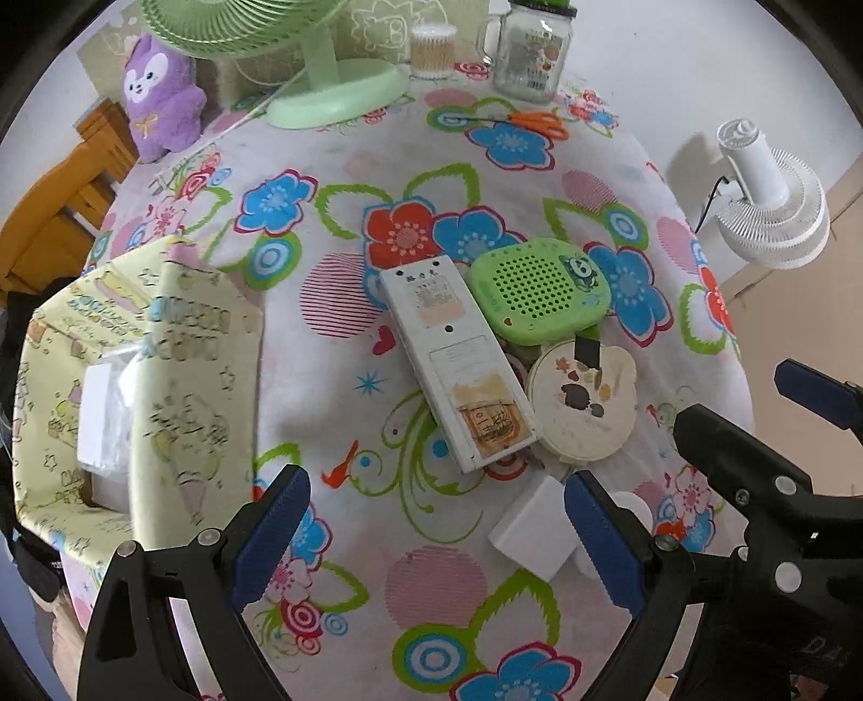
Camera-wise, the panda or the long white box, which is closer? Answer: The long white box
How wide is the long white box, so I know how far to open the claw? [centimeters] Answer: About 4.6 centimeters
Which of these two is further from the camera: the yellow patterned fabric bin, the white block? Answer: The white block
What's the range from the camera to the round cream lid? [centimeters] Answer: About 17.9 centimeters
